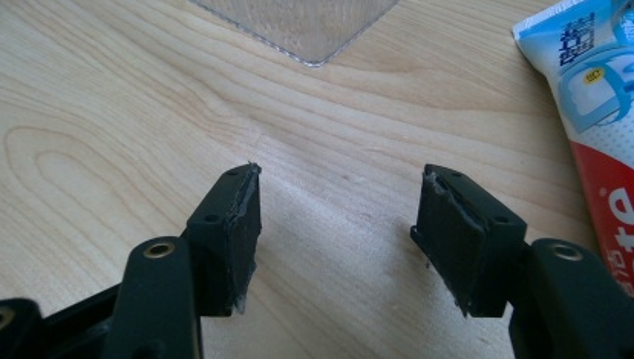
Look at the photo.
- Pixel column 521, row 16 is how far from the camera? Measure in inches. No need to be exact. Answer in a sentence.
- The range from the camera to pixel column 521, row 16 is 7 in.
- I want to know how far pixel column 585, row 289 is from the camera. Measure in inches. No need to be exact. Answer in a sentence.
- Pixel column 585, row 289 has a depth from the camera of 2 in.
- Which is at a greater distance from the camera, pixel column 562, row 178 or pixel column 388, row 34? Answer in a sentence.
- Between pixel column 562, row 178 and pixel column 388, row 34, the more distant from the lens is pixel column 388, row 34.
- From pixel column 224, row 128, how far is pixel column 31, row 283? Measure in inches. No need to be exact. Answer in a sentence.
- A string stretched from pixel column 224, row 128 to pixel column 31, row 283 would measure 3 in.
